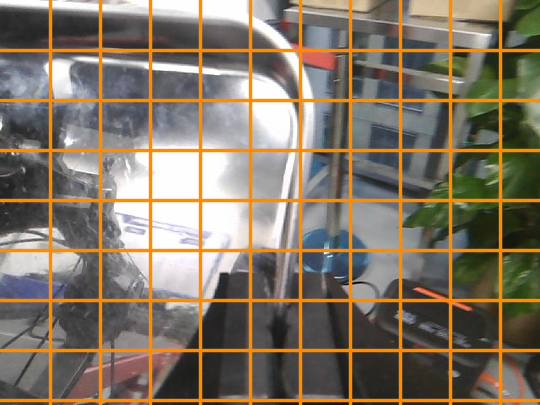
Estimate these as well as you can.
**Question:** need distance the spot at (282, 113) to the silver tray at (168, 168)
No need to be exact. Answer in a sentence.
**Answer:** The silver tray at (168, 168) lies at a distance from the spot at (282, 113) of about 55 mm.

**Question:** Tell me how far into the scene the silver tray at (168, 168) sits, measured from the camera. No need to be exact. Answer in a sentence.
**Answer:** The depth of the silver tray at (168, 168) is 180 mm.

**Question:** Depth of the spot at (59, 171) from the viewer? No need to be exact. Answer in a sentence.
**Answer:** Looking through the camera, the spot at (59, 171) is about 176 mm away.

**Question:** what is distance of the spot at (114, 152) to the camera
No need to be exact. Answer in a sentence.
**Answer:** Along the camera's viewing axis, the spot at (114, 152) is 184 mm out.

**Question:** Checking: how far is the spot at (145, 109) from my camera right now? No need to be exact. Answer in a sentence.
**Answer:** The estimated depth of the spot at (145, 109) from the camera is 186 mm.

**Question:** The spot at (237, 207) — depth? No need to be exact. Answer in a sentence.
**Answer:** Relative to the camera, the spot at (237, 207) sits at a depth of 164 mm.

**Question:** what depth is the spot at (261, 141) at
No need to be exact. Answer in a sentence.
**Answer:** From the lens, the spot at (261, 141) is about 164 mm away.

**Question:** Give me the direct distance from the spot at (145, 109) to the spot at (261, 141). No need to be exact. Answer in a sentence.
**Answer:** Going straight from the spot at (145, 109) to the spot at (261, 141) covers 59 mm.

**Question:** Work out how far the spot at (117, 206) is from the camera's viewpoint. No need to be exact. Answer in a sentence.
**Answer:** Seen from the camera, the spot at (117, 206) lies at a depth of 172 mm.

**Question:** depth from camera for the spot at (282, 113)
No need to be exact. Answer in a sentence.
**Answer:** In this image, the depth of the spot at (282, 113) is roughly 164 mm.

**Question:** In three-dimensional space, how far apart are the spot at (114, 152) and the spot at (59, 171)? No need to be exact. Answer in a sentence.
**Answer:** A straight line from the spot at (114, 152) to the spot at (59, 171) would be 23 mm long.

